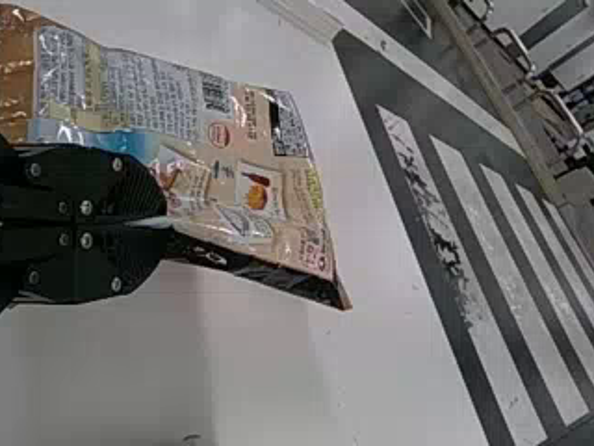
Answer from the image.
Q: I need to know which is nearer the camera, the point at (374, 181) or the point at (225, 346). Use a full sentence.
A: Checking the point at (374, 181) against the point at (225, 346), the one with less depth is the point at (225, 346).
Q: Is the point at (403, 39) further away from the camera than the point at (442, 32)? True or false?
A: false
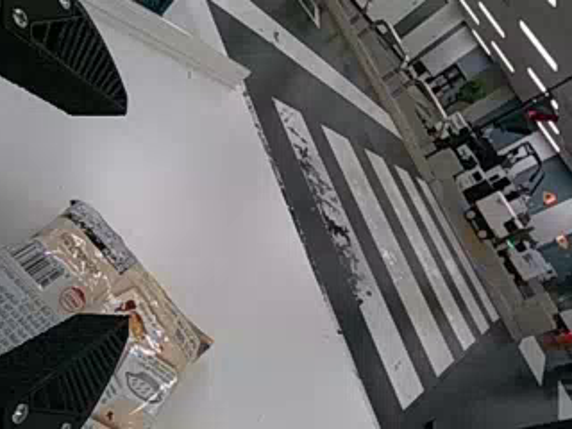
Q: I need to know which is nearer the camera, the point at (397, 210) or the point at (501, 161). Use a full sentence.
A: Checking the point at (397, 210) against the point at (501, 161), the one with less depth is the point at (397, 210).
Q: Is the point at (456, 34) further away from the camera than the point at (395, 118)? True or false?
A: true
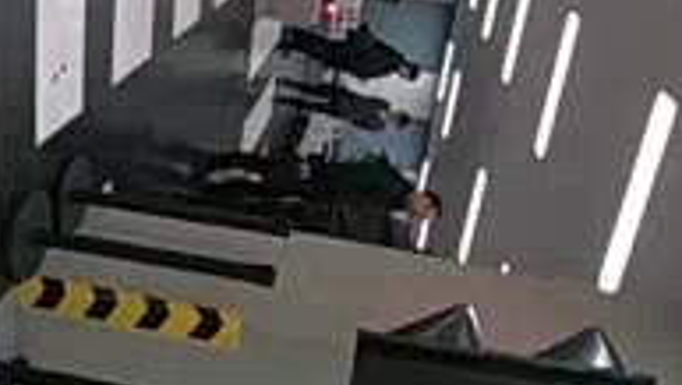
Q: I need to know which is nearer the camera, the point at (326, 139) or the point at (58, 40). Use a full sentence.
A: Checking the point at (326, 139) against the point at (58, 40), the one with less depth is the point at (58, 40).
Q: Is the point at (560, 238) further away from the camera than the point at (252, 316)? True or false?
A: true
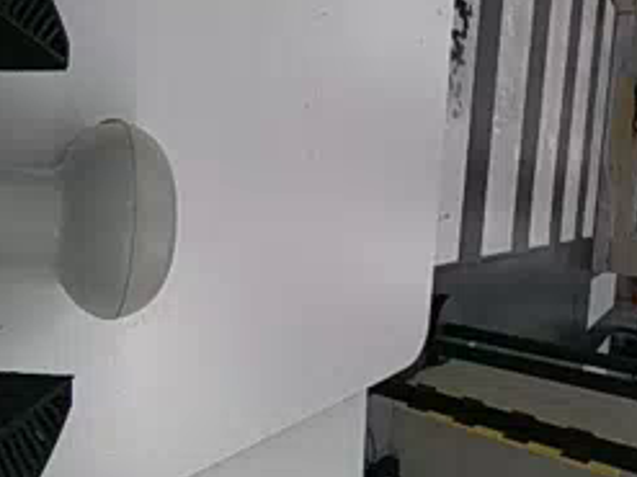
Q: I need to know which is nearer the camera, the point at (388, 233) or the point at (540, 45). Use a full sentence.
A: Checking the point at (388, 233) against the point at (540, 45), the one with less depth is the point at (388, 233).
Q: Is the point at (506, 148) further away from the camera than the point at (148, 27)? True or false?
A: true
